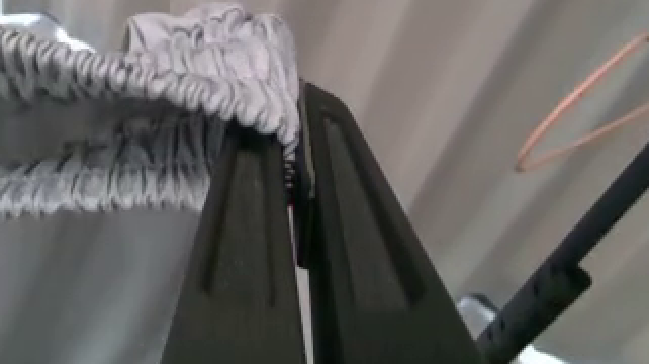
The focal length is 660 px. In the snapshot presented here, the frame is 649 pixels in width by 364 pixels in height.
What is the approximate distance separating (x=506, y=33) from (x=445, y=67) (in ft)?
0.520

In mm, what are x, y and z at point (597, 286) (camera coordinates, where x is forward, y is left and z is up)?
(1381, -523, -198)

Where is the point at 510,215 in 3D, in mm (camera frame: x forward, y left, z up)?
(1335, -351, -60)

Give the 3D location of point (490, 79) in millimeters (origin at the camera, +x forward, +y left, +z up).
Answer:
(1227, -294, 188)

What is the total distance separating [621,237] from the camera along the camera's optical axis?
1.313 metres

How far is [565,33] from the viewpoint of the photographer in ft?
3.802

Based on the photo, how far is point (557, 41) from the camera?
1.171m

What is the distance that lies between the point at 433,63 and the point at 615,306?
599 millimetres

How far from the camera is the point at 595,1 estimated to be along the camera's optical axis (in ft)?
3.670

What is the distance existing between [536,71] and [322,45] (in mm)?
445

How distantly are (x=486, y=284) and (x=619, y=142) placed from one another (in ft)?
1.402

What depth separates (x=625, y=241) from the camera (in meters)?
1.315

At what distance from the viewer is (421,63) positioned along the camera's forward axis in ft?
4.377

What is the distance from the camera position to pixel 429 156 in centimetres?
136.8

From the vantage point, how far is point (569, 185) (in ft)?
4.245

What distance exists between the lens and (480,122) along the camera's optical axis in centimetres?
128.8
